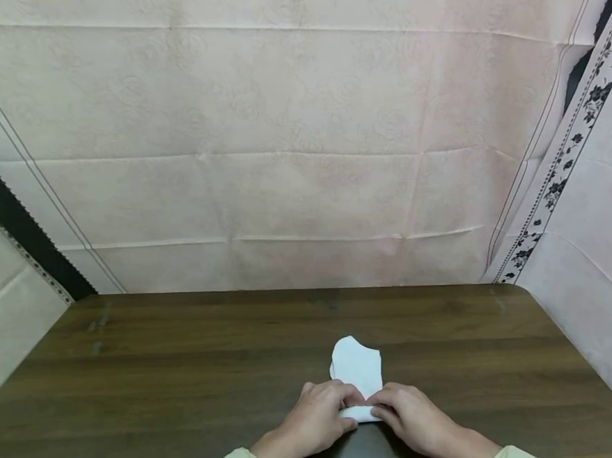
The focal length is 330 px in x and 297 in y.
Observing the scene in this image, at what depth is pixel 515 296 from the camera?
0.714m

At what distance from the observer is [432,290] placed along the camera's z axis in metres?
0.742

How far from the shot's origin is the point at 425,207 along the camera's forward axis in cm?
60.3

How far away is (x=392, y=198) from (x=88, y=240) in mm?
562

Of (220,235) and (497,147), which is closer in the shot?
(497,147)

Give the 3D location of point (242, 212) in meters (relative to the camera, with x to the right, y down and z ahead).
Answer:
(-0.115, -0.033, 0.620)

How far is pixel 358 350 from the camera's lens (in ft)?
1.864

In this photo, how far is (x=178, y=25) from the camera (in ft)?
1.436

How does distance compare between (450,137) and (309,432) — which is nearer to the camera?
(309,432)

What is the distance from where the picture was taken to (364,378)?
0.529 m

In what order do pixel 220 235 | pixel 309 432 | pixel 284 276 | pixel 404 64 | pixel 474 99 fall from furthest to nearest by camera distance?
pixel 284 276 → pixel 220 235 → pixel 474 99 → pixel 404 64 → pixel 309 432

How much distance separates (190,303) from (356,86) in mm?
577

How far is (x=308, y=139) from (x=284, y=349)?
0.412m

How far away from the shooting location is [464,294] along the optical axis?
2.370ft

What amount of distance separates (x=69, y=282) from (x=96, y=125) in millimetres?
417

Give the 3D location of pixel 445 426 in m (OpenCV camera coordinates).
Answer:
(0.172, 0.271, 0.389)

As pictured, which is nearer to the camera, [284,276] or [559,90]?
[559,90]

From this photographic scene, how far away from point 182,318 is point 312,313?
261 millimetres

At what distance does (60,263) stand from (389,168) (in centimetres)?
69.0

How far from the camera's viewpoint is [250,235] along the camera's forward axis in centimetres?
65.6

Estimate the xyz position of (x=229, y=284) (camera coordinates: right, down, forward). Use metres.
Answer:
(-0.167, 0.137, 0.749)

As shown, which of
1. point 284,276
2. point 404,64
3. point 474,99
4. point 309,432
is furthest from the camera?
point 284,276

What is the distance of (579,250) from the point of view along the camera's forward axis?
22.79 inches
